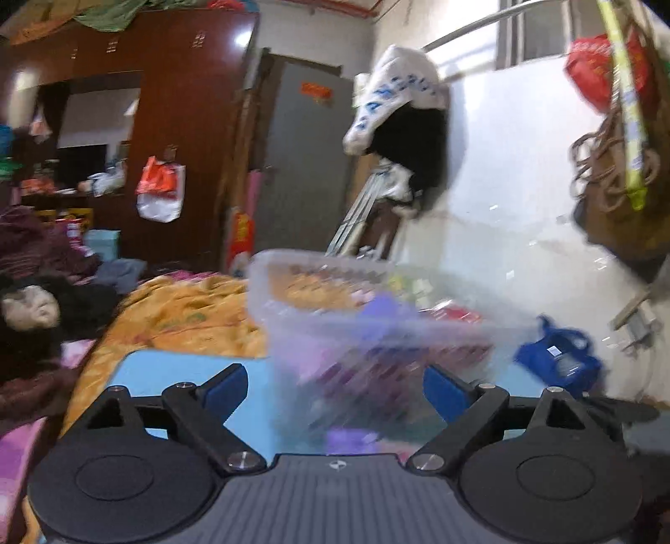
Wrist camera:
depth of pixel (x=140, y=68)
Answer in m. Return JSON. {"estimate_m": 1.55}
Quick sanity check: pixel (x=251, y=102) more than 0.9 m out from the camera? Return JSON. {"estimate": true}
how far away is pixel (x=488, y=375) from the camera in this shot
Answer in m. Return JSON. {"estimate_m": 0.29}
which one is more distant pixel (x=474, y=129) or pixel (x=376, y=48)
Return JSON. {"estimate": "pixel (x=376, y=48)"}
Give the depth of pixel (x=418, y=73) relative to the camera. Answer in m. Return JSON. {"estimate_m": 1.13}
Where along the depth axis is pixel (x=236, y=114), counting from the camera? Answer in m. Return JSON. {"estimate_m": 2.08}
